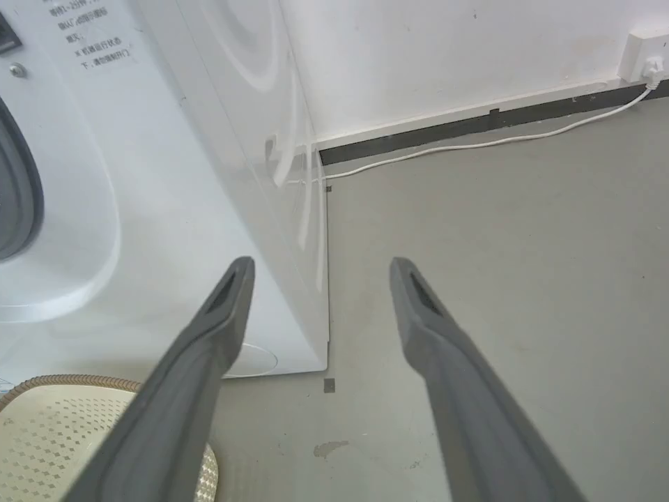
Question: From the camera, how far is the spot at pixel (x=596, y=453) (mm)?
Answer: 382

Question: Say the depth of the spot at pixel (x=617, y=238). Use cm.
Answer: 55

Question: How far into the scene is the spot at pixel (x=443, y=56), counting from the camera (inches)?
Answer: 26

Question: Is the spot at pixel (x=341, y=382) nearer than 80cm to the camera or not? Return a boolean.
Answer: True

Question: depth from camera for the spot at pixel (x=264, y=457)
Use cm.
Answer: 45

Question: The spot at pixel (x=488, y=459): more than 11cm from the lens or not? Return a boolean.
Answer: False

